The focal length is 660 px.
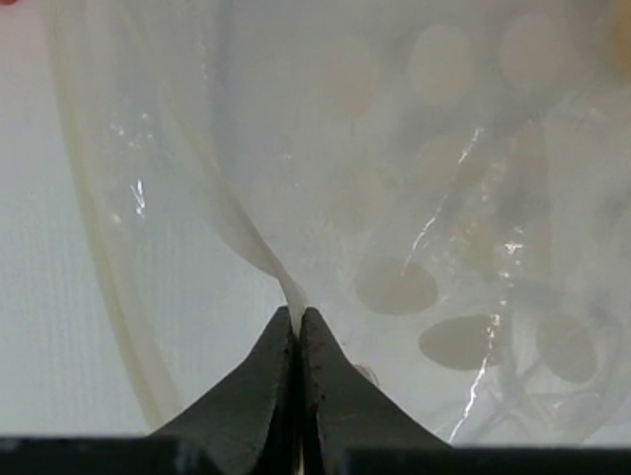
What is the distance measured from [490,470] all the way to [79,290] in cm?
33.4

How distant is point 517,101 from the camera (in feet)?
1.020

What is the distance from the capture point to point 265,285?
0.331 m

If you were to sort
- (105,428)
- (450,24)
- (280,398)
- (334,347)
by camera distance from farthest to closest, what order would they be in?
1. (105,428)
2. (450,24)
3. (334,347)
4. (280,398)

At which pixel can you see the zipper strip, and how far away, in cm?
[81,184], 33.4 cm

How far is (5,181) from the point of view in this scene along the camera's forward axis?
340mm

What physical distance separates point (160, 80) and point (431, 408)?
207 mm

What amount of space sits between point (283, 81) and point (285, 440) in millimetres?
250

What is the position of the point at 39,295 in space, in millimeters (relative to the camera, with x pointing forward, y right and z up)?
(345, -146, -29)

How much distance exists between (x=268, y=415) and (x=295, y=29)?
246mm

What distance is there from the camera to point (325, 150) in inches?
12.52

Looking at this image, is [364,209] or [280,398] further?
[364,209]

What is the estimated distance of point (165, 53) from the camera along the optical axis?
1.032 feet

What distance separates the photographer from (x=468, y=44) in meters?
0.308

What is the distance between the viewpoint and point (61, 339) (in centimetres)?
34.6

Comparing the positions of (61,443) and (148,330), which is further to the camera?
(148,330)

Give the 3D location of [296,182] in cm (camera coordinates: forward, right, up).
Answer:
(32.1, -1.0, 2.7)

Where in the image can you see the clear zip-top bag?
(478, 167)

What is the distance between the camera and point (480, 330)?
1.064ft
